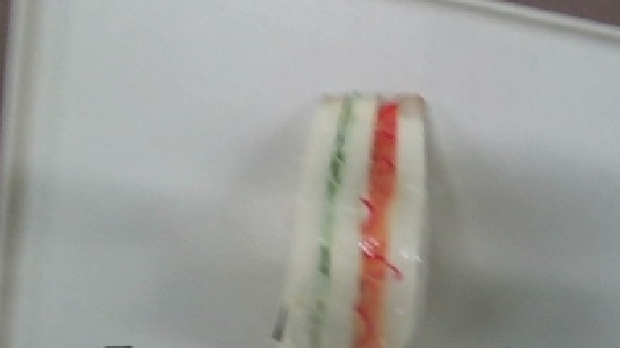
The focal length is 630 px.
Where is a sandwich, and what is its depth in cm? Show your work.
Location: (355, 285)
Opposite edges: (285, 270), (424, 289)
Size in pixels = sqrt((424 - 285)^2 + (289 - 270)^2) = 140 px
Actual size: about 5.3 cm
Distance from the camera = focal length * actual size / size in pixels = 630 * 5.3 / 140 = 23.9 cm
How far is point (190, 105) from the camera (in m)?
0.294
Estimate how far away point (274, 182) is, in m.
0.300
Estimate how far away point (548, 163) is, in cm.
29.1
